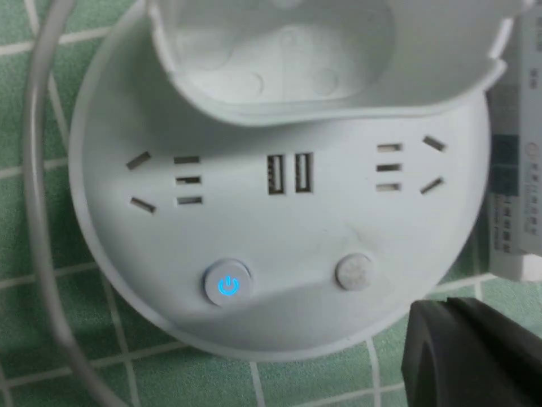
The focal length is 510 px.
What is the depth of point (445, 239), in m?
0.17
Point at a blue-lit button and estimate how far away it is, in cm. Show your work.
Position in the image: (228, 283)
Opposite edges: (204, 286), (250, 277)
Size in pixels = sqrt((250 - 204)^2 + (286 - 277)^2) = 47 px
Real size: about 1.5 cm
Depth = focal length * real size / size in pixels = 510 * 1.5 / 47 = 16.3 cm
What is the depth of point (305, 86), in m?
0.15
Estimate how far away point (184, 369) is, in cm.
20.5
